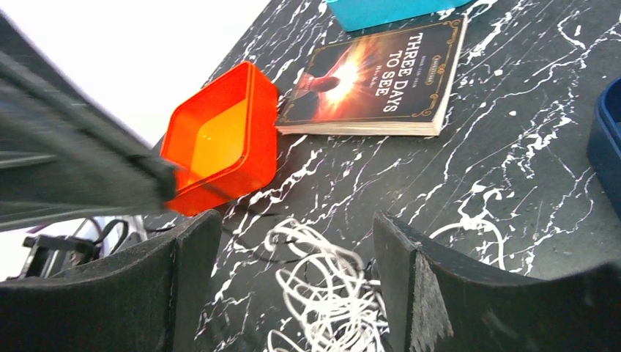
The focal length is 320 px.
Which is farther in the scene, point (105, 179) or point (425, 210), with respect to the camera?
point (425, 210)

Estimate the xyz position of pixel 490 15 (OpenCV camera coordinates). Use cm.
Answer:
(18.6, -17.0, 32.6)

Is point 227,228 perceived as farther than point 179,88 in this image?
No

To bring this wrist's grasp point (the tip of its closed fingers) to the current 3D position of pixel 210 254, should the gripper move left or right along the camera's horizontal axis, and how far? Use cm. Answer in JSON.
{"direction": "left", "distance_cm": 3.5}

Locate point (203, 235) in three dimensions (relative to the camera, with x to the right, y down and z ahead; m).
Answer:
(-0.043, 0.023, 0.127)

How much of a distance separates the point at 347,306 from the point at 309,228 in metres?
0.092

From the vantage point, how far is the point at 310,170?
377mm

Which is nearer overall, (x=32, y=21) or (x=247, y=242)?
(x=247, y=242)

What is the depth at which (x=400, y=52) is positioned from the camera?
14.20 inches

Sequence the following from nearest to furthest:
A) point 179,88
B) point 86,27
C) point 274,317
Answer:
1. point 274,317
2. point 86,27
3. point 179,88

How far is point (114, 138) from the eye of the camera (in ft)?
0.331

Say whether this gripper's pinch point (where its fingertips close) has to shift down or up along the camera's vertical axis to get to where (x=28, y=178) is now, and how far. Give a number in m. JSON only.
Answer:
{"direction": "up", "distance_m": 0.018}

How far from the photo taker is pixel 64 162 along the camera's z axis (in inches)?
3.81

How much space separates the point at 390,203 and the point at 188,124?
0.399 meters

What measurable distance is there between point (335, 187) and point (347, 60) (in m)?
0.174

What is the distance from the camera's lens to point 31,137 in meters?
0.092

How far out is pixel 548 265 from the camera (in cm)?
21.4

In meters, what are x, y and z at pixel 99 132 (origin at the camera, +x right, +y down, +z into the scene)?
(-0.066, -0.015, 0.099)

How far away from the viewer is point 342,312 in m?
0.282

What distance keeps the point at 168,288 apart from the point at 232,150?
1.328ft

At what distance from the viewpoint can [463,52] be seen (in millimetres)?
326

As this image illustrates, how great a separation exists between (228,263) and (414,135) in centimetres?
26.2

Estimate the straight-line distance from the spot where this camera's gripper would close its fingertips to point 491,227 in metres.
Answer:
0.176

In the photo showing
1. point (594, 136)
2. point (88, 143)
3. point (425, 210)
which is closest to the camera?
point (88, 143)

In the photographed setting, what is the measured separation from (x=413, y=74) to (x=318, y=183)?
0.509ft

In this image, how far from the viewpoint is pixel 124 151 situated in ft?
0.332

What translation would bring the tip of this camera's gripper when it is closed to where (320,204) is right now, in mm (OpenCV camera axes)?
(18, 10, 198)
